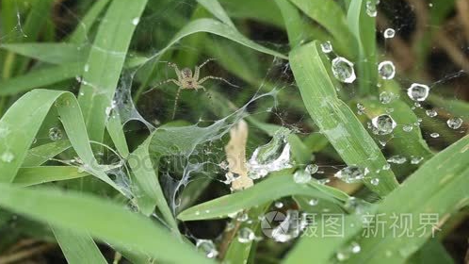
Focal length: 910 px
Of the two, point (x=416, y=24) and point (x=286, y=112), the farther is point (x=416, y=24).
Of the two, point (x=32, y=22) and point (x=38, y=207), the farther is point (x=32, y=22).
Taking depth into account, the green grass blade seen at (x=113, y=50) and the spider seen at (x=187, y=80) are 2 cm apart.
The green grass blade seen at (x=113, y=50) lies at roughly 24 cm from the camera.
The 3D distance between point (x=416, y=24) and point (x=32, y=22) comes to 12 cm.
